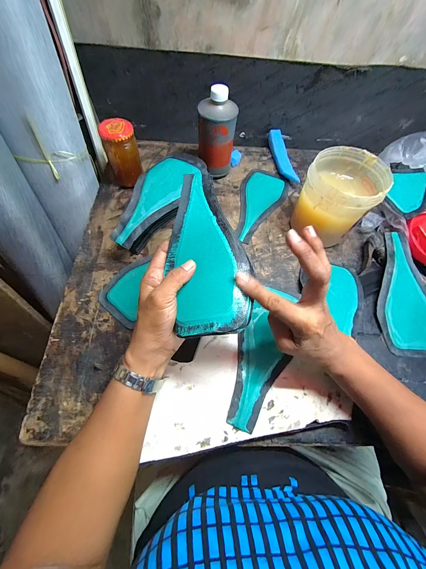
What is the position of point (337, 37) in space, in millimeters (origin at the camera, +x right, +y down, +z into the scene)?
(238, -470, 442)

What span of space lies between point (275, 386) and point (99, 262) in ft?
1.146

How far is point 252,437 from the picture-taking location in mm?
287

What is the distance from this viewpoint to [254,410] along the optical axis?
0.297 metres

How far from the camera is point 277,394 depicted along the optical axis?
1.018ft

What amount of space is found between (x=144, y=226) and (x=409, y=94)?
2.114 ft

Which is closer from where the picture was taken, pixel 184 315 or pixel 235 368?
pixel 184 315

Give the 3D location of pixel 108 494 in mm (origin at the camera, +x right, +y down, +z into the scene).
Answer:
(-98, 196, 218)

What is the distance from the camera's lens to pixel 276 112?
21.80 inches

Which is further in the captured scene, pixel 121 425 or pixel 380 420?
pixel 380 420

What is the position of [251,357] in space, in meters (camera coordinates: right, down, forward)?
(0.053, 0.102, 0.326)

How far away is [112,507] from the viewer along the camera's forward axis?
0.720 ft

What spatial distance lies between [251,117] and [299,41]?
5.93 inches

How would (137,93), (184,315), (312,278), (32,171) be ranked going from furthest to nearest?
(137,93), (32,171), (184,315), (312,278)

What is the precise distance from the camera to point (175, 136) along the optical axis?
2.004 ft

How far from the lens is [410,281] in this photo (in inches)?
15.74

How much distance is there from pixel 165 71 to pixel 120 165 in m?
0.251

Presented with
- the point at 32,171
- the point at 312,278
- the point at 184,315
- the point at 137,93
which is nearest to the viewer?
the point at 312,278

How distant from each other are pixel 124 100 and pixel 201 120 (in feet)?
0.863

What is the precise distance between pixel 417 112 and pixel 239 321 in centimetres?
70.1

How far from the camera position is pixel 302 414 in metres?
0.301

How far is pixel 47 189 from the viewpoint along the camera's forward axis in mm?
430

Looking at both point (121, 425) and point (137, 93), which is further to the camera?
point (137, 93)
